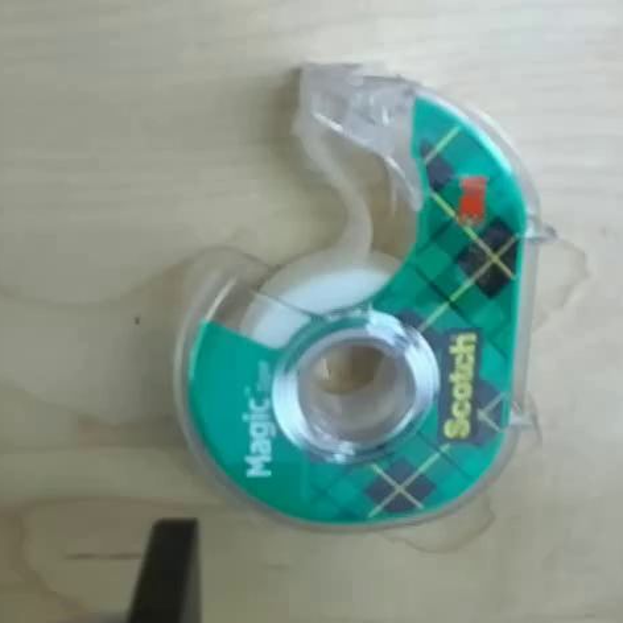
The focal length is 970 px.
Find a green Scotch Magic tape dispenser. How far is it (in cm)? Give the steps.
Pixel: (353, 349)
Endpoints: (326, 526), (410, 82)
Size in the image = √((410 - 326)² + (526 - 82)²) = 452 px
Actual size ≈ 9.6 cm
Depth = focal length × actual size / size in the image = 970 × 9.6 / 452 = 20.6 cm
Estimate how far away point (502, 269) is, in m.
0.204
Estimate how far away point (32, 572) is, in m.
0.243
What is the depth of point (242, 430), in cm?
21.3
